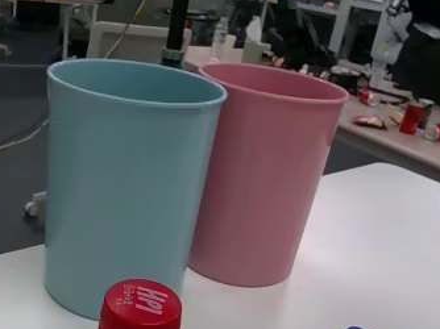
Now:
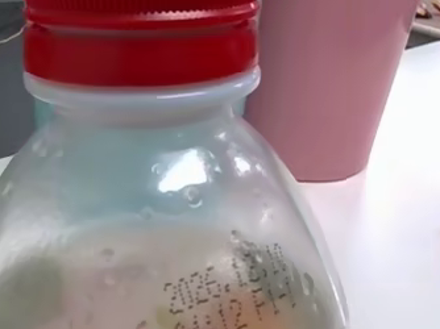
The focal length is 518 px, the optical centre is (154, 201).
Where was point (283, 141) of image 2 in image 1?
[225, 256]
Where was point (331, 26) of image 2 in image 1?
[259, 184]
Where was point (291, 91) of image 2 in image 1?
[231, 223]
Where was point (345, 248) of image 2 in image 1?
out of view
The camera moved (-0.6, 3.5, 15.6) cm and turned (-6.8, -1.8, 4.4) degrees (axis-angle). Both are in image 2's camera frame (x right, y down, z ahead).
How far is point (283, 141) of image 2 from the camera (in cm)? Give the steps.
Match in image 1: (225, 256)
Lens distortion: small
With the camera's turn undone = (225, 256) rotated by (6.8, 1.8, -4.4) degrees = (243, 188)
Shift in y = 188 - 141 = 47 px
Pixels from centre = 188 - 201 = -13 px
Depth = (focal length * move down - pixels from centre * move ahead) / shift = (518 * 3.5 - (-13) * 15.6) / 47 = (1813 - (-202.8)) / 47 = 2015.8 / 47 = 42.9 cm
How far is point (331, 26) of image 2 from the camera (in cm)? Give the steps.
Match in image 1: (259, 184)
Lens distortion: small
With the camera's turn undone = (259, 184) rotated by (6.8, 1.8, -4.4) degrees = (273, 113)
Shift in y = 113 - 26 = 87 px
Pixels from centre = 113 - 201 = -88 px
Depth = (focal length * move down - pixels from centre * move ahead) / shift = (518 * 3.5 - (-88) * 15.6) / 87 = (1813 - (-1372.8)) / 87 = 3185.8 / 87 = 36.6 cm
